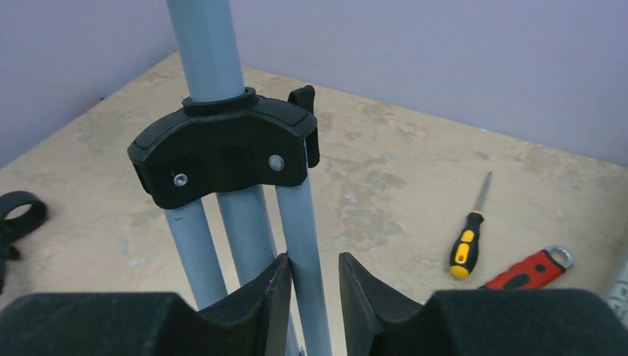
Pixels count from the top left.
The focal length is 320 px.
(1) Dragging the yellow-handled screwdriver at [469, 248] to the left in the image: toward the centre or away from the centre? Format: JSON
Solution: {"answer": "toward the centre"}
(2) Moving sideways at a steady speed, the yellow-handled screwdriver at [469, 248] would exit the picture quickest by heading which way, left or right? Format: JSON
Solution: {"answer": "right"}
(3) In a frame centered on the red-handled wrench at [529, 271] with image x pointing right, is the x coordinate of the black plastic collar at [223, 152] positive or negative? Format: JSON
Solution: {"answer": "negative"}
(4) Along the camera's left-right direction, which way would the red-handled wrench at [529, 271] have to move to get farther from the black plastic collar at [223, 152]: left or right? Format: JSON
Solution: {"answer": "right"}
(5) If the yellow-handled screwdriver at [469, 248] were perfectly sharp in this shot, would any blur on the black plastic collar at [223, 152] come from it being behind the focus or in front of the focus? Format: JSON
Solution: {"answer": "in front of the focus"}
